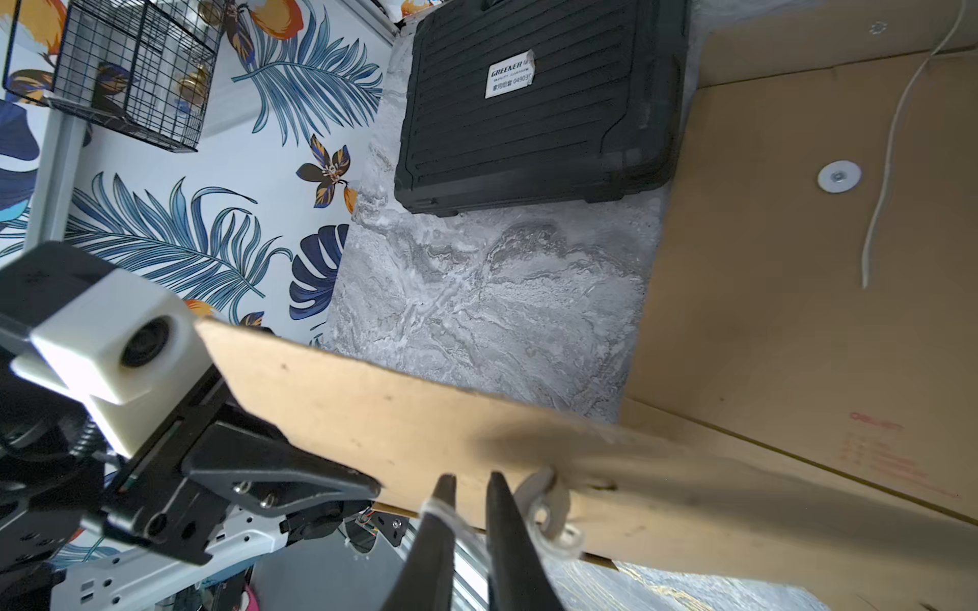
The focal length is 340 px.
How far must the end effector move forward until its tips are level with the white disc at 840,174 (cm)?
23 cm more.
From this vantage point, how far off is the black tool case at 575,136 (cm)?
Roughly 34 cm from the viewpoint.
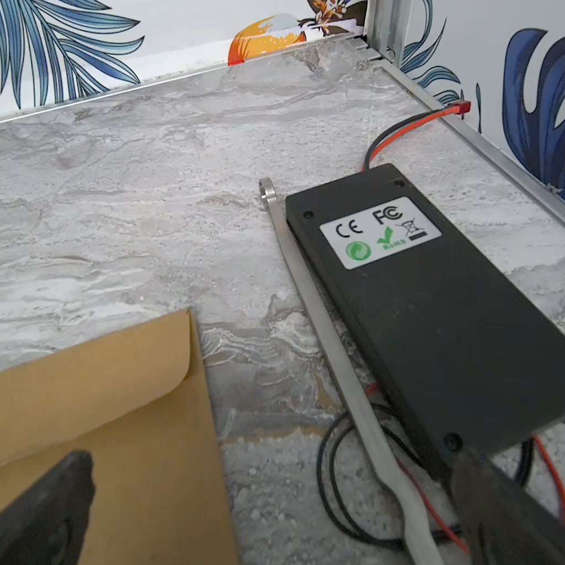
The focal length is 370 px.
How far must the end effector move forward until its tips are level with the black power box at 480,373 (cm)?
5 cm more.
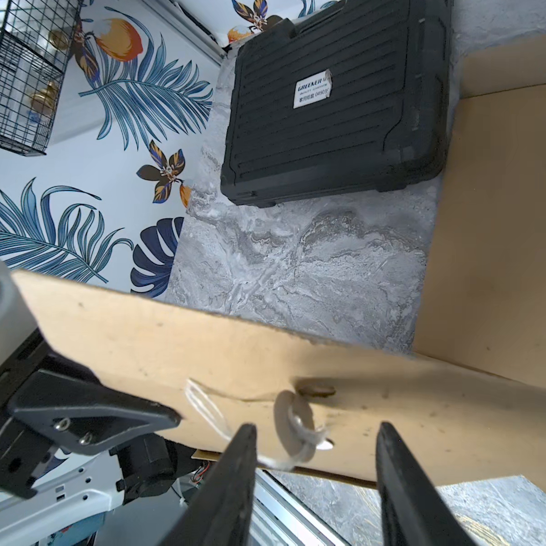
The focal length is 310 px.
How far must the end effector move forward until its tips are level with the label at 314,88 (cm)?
43 cm more.
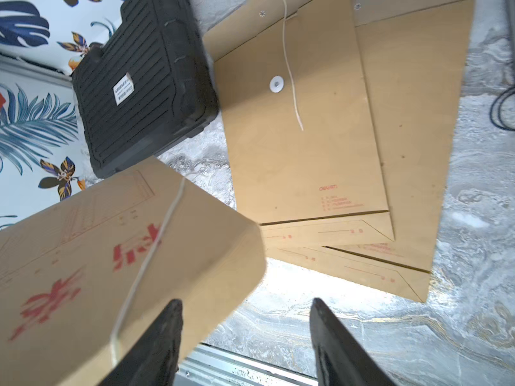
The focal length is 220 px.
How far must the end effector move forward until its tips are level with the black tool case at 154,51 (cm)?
39 cm more.
